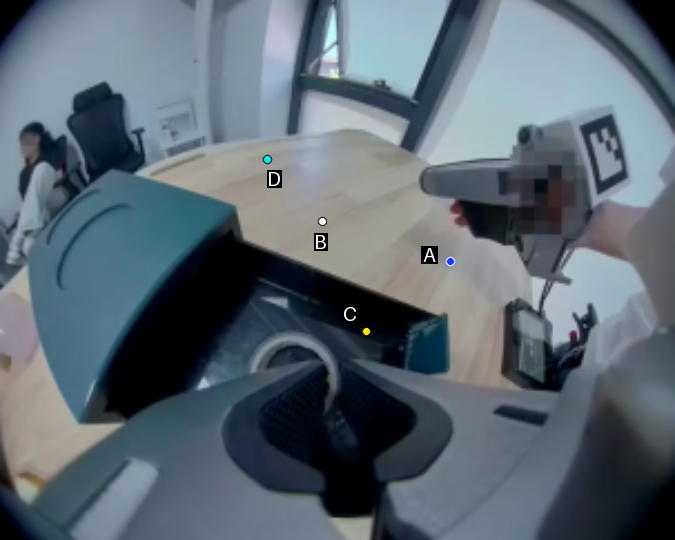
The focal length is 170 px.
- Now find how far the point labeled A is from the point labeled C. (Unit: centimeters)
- Approximately 18.2 cm
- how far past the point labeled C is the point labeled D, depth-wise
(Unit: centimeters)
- Approximately 15.6 cm
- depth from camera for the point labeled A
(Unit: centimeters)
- Approximately 23.5 cm
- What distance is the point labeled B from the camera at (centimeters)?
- Approximately 22.2 cm
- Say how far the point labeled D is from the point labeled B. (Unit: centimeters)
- Approximately 20.6 cm
